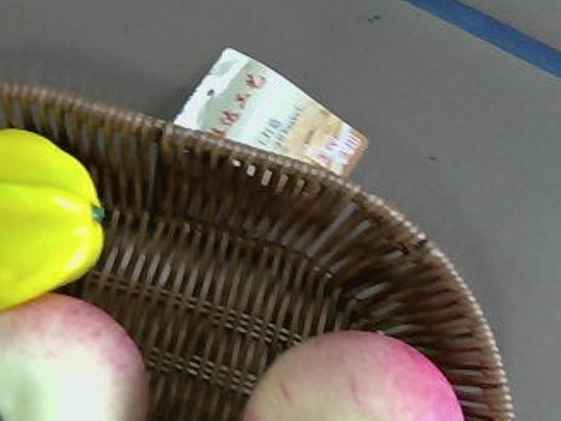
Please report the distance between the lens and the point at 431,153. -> Its depth is about 33 centimeters.
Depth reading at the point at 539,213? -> I'd estimate 33 centimeters.
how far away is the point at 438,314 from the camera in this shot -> It's roughly 30 centimeters from the lens.
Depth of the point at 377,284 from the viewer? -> Around 32 centimeters.
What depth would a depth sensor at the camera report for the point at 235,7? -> That's 33 centimeters.
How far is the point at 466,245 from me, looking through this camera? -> The point at 466,245 sits about 33 centimeters away.
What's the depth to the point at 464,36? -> The camera is 33 centimeters from the point at 464,36.
